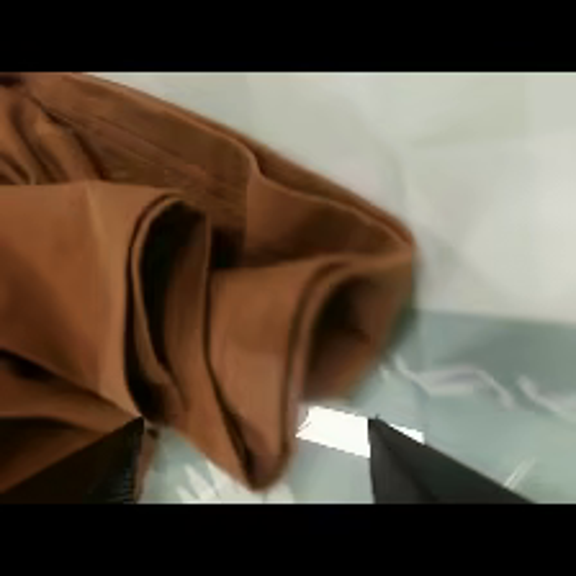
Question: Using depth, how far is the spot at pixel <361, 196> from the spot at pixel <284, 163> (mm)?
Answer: 29 mm

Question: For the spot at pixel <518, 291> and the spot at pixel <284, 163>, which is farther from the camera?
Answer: the spot at pixel <284, 163>

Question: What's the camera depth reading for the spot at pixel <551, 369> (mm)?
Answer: 147 mm

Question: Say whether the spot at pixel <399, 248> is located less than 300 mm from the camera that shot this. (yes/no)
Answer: yes

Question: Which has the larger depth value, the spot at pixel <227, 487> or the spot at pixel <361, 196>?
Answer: the spot at pixel <227, 487>

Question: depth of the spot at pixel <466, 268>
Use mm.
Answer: 153 mm

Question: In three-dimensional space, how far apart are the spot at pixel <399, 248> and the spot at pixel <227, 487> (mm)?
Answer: 160 mm

